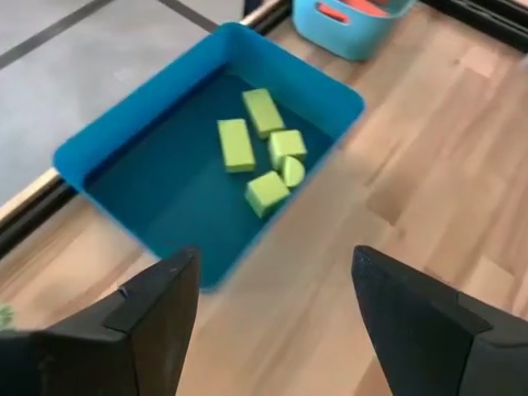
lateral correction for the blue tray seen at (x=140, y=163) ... left
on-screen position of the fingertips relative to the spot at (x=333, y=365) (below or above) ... above
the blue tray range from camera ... 38cm
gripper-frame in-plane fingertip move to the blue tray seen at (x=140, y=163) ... left by 13cm and down by 4cm
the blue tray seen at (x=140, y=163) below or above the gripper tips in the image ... above
